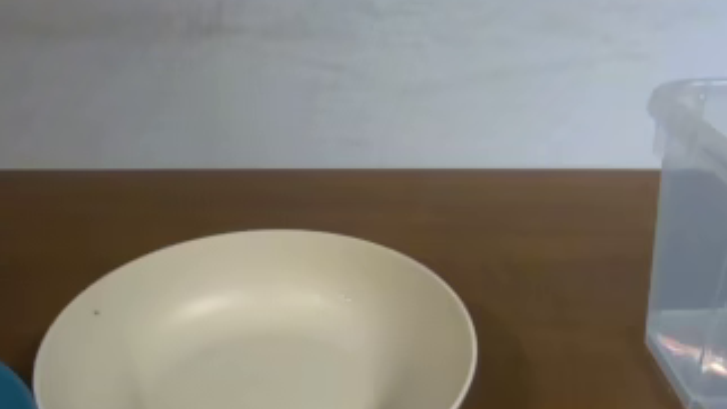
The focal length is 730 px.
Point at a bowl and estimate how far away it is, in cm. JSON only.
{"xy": [259, 360], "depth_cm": 39.8}
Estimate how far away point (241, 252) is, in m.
0.427
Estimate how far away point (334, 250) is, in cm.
42.0
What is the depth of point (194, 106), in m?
0.618
